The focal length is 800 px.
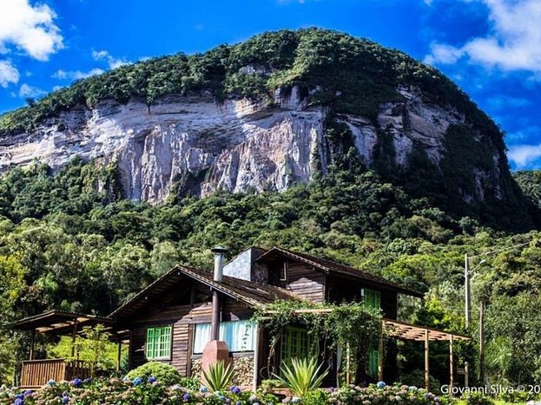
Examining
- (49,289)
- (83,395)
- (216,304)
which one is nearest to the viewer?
(83,395)

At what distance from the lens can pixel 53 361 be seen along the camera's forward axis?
84.9 feet

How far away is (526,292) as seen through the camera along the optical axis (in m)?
50.1

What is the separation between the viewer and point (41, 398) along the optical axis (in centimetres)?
1649

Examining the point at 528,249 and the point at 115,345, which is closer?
the point at 115,345

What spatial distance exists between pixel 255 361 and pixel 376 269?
45.0 m

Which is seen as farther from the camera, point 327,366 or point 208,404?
point 327,366

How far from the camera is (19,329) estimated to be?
29.3m

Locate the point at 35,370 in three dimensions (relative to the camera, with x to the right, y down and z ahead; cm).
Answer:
(-778, 557, 2648)

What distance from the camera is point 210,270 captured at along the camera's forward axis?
64333 millimetres

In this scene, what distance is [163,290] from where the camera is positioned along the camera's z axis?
28.5 m

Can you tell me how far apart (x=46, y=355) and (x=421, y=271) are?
40.5 metres

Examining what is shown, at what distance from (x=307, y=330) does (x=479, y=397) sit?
22.3 feet

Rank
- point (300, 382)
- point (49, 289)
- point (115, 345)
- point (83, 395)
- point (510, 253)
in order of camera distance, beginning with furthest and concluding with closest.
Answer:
point (510, 253), point (49, 289), point (115, 345), point (300, 382), point (83, 395)

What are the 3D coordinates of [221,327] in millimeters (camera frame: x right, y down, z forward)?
(-1614, 4150, 26642)

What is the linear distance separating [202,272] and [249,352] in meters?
3.57

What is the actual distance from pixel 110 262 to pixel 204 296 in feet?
115

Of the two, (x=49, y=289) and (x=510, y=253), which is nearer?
(x=49, y=289)

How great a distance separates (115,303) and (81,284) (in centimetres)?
287

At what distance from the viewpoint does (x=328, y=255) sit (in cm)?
7818

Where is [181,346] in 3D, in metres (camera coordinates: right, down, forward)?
(-3.08, 4.97, 27.66)

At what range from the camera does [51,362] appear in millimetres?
25983

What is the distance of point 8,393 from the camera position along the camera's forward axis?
17152 millimetres
